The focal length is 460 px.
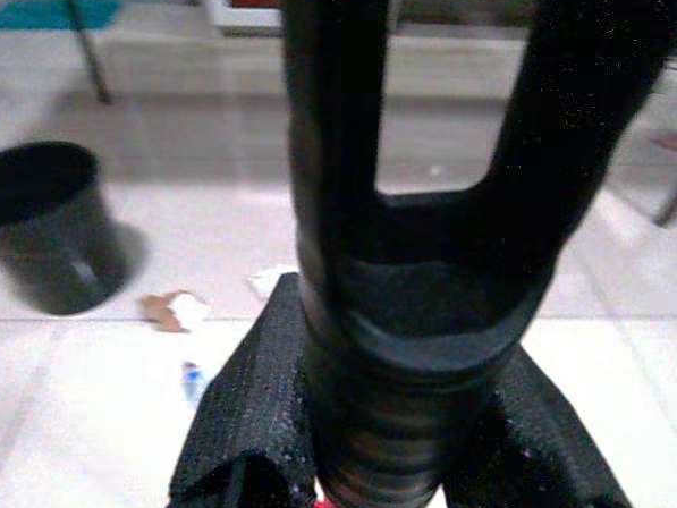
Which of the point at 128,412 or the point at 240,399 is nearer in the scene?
the point at 240,399

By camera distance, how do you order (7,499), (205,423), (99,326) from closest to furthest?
(205,423)
(7,499)
(99,326)

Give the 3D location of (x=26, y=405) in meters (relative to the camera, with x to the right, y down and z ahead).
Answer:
(-0.522, 0.254, 0.770)

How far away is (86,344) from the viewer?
853 millimetres

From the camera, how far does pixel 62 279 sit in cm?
83.9

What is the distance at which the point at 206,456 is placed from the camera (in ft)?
0.19

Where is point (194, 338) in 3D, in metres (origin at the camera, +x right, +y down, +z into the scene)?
(-0.268, 0.157, 0.855)

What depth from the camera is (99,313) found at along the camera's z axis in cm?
89.9

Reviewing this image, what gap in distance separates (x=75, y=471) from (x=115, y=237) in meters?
0.42

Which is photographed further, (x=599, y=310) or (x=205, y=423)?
(x=599, y=310)

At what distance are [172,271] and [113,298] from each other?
0.12 metres

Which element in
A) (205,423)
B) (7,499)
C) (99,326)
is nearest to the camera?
(205,423)

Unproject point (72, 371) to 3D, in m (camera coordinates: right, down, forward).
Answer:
(-0.473, 0.209, 0.816)

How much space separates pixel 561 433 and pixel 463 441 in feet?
0.04

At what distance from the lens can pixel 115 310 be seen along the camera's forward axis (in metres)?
0.90

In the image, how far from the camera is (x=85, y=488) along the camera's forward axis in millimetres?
678

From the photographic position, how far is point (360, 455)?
63 mm

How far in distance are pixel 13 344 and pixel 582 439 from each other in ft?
3.37

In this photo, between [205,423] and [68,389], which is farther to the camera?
[68,389]

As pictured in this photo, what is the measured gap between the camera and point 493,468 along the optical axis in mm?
63

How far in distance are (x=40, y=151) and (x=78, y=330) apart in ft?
1.16

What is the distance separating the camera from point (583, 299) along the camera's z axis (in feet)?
3.04

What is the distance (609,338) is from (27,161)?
3.833 ft
